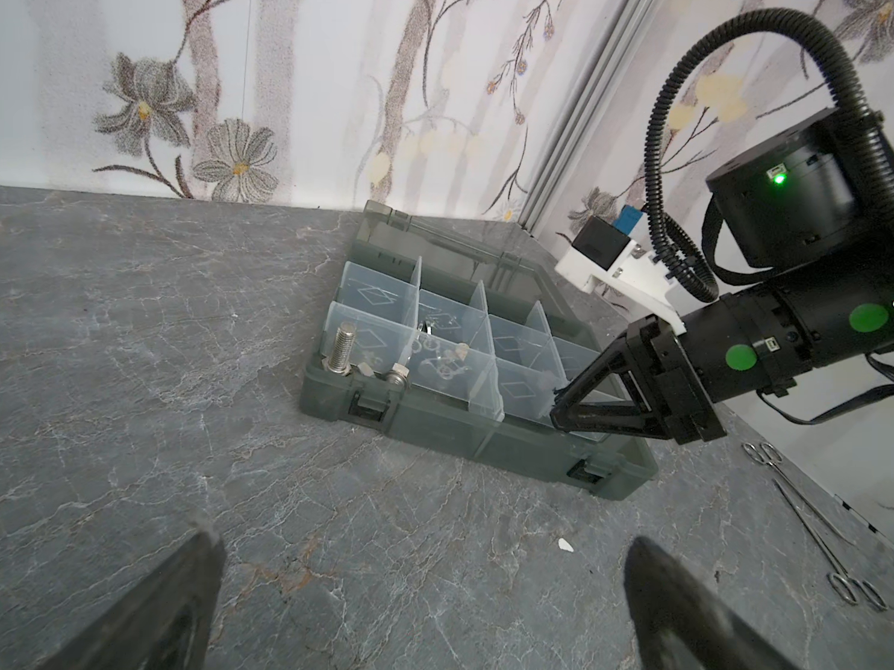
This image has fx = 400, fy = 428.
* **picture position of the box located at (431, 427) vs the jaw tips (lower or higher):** higher
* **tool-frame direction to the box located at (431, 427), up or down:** down
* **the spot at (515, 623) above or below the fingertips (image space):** below
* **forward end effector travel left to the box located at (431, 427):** 7 in
